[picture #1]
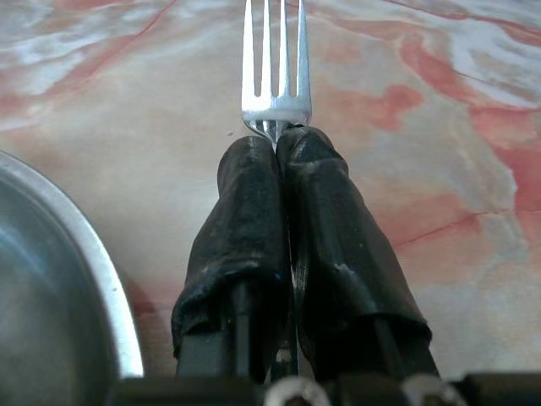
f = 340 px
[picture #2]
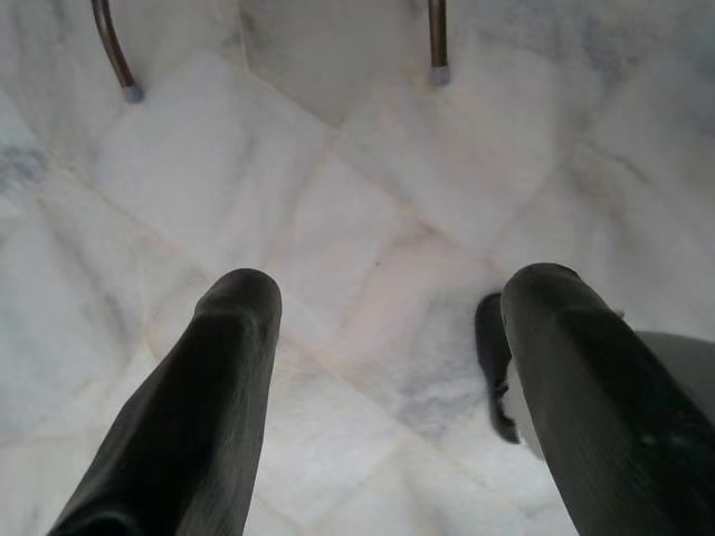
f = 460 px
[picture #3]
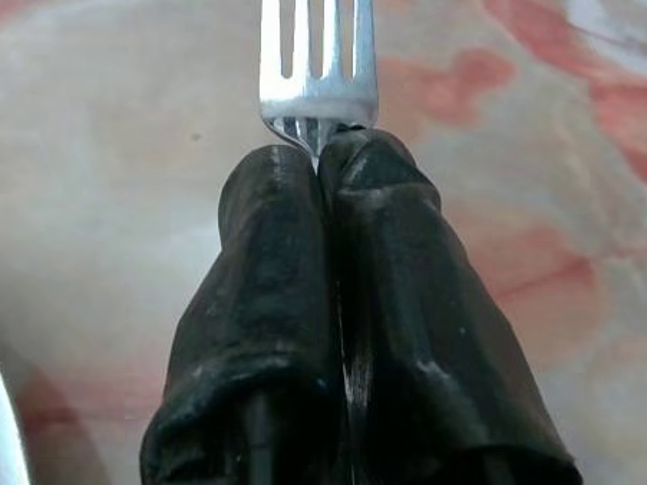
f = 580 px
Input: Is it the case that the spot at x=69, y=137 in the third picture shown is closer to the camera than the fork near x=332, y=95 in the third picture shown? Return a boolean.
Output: False
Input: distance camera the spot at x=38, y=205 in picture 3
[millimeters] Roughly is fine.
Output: 141
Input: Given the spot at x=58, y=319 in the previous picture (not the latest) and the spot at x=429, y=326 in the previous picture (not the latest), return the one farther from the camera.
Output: spot at x=58, y=319 in the previous picture (not the latest)
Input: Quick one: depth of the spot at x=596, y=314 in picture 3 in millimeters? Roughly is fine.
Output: 135
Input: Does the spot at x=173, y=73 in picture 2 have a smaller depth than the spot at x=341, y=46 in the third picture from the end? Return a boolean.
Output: False
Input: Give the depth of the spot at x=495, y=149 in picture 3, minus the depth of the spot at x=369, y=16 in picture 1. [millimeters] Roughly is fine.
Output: -64
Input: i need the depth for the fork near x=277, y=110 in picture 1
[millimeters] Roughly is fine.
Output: 127
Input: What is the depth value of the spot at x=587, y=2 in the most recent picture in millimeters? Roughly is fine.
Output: 216
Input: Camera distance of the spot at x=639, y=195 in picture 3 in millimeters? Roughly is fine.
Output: 159
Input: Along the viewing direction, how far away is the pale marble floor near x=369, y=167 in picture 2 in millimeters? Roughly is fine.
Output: 617
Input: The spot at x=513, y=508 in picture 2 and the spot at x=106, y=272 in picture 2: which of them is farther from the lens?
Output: spot at x=106, y=272 in picture 2
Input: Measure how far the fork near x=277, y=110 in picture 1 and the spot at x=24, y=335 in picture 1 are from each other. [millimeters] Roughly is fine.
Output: 108
